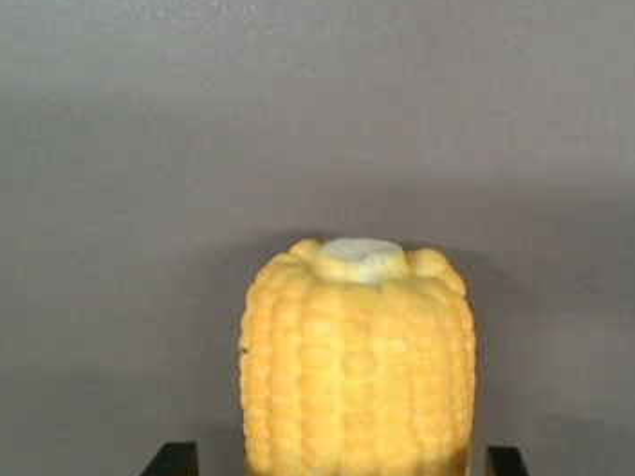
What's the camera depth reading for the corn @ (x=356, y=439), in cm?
13.5 centimeters
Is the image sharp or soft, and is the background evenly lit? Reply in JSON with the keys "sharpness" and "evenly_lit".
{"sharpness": "soft", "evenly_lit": false}
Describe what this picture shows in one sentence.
A yellow piece of corn on the cob, or a model of one, sits against a plain grey surface, with two dark gripper tips at the bottom edge.
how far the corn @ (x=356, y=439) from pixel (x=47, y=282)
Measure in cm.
9.7 centimeters
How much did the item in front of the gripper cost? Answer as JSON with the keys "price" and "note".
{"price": null, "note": "The price can't be told from the photo."}
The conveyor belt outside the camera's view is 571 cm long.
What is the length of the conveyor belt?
571 cm
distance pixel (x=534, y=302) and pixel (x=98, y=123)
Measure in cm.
11.7 centimeters
